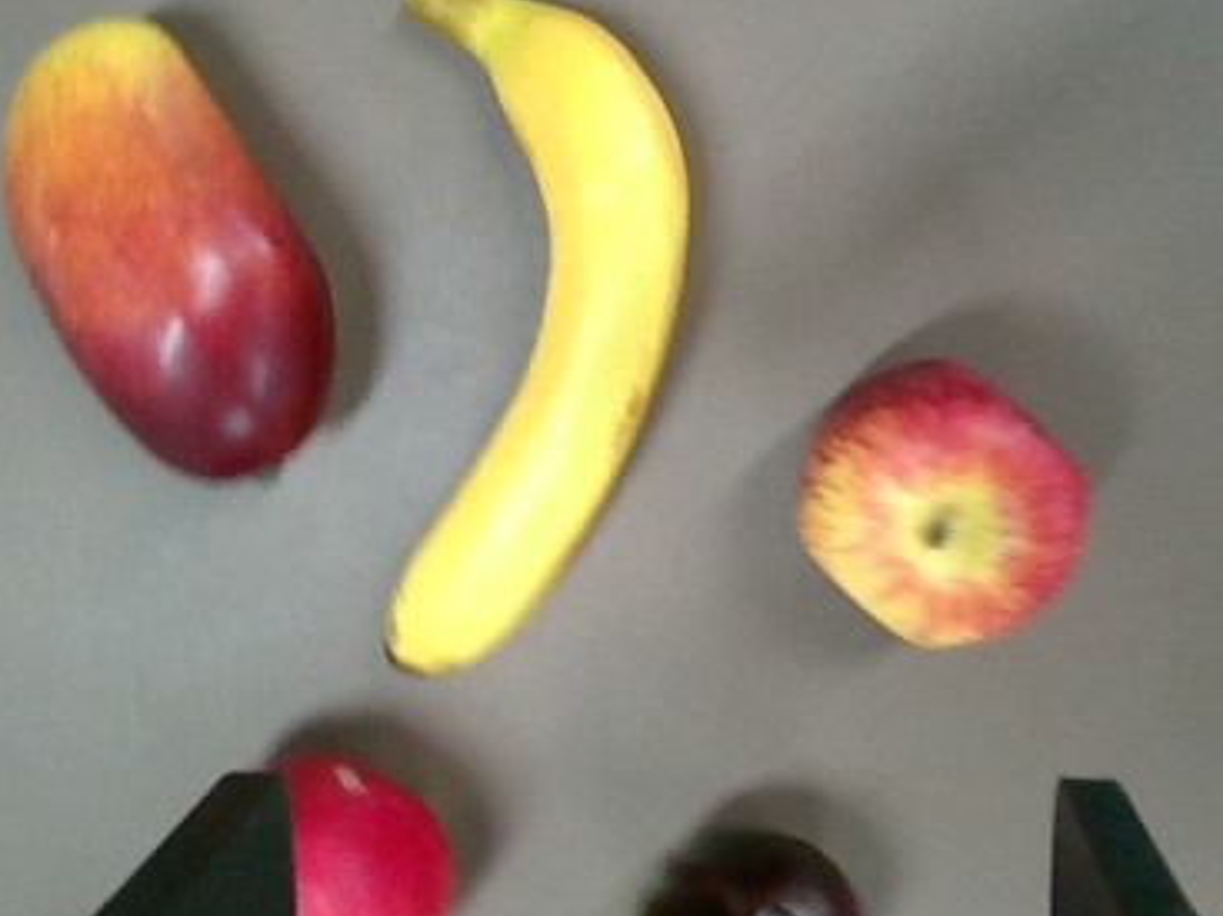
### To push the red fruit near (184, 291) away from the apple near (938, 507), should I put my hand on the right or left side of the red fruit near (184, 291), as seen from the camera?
right

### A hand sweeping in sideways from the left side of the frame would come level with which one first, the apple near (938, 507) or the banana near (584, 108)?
the banana

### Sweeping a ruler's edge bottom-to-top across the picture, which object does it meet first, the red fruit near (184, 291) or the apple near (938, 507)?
the apple

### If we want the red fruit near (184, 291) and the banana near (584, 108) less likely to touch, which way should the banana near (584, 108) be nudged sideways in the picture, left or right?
right

